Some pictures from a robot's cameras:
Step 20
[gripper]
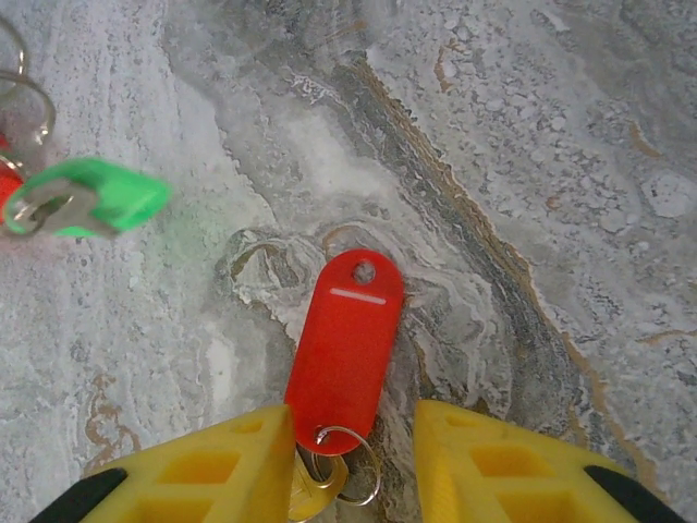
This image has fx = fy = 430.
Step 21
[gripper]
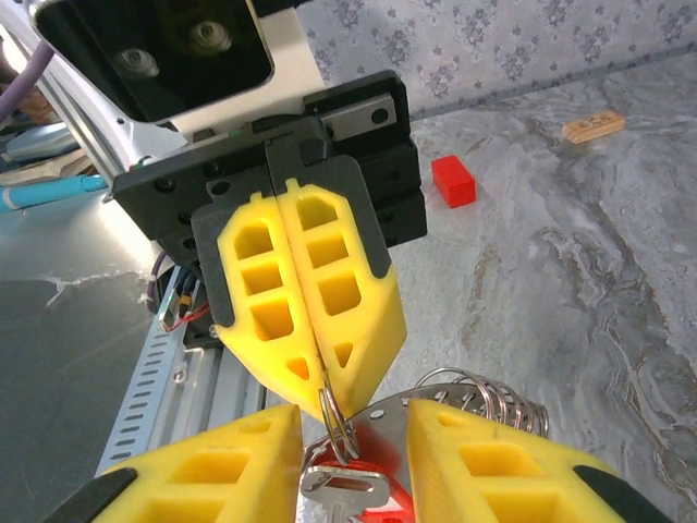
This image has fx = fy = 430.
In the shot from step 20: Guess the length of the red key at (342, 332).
4.9 centimetres
